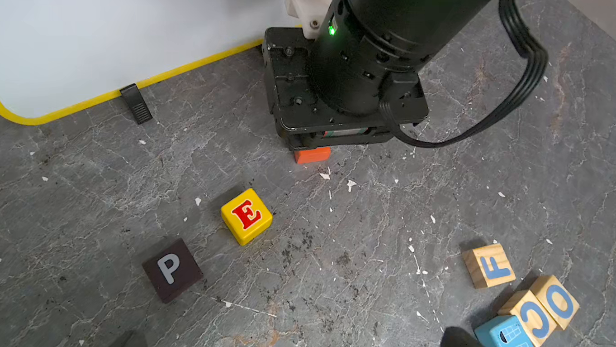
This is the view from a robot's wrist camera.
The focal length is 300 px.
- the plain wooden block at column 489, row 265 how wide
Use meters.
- 0.034 metres
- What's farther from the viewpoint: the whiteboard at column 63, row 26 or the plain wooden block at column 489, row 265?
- the plain wooden block
